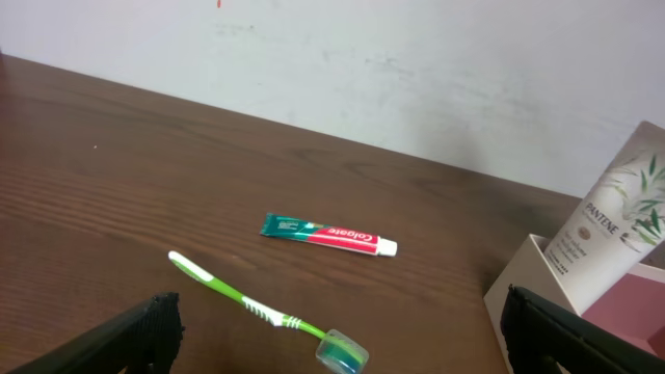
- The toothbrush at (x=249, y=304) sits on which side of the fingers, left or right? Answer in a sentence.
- For alignment with the toothbrush at (x=249, y=304), the direction of travel is left.
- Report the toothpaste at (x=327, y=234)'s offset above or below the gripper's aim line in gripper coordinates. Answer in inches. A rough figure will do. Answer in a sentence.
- The TCP, moving up or down in the end effector's frame to center on the toothpaste at (x=327, y=234), needs to go 5 in down.
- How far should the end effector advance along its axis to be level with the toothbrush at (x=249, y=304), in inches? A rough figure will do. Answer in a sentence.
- Moving straight along its axis, the tool tip reaches the level of the toothbrush at (x=249, y=304) after 5 in.
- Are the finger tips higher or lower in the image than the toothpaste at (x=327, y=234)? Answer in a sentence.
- In the image, the finger tips appear lower than the toothpaste at (x=327, y=234).
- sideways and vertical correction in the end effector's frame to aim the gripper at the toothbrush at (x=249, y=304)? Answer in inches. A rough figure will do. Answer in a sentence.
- Aligning the claw with the toothbrush at (x=249, y=304) in the gripper's frame takes 3 in left and 5 in down.
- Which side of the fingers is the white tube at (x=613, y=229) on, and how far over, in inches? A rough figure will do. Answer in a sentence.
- For the fingers to line up with the white tube at (x=613, y=229), the hand should shift 8 in right.
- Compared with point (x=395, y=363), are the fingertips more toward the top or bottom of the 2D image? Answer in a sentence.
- The fingertips are closer to the top edge than point (x=395, y=363).
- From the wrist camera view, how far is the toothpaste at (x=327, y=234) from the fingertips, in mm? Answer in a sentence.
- The separation between the fingertips and the toothpaste at (x=327, y=234) measures 270 mm.
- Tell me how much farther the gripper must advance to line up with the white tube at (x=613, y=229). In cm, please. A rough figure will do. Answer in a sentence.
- The gripper's remaining advance to be level with the white tube at (x=613, y=229) is 13 cm.
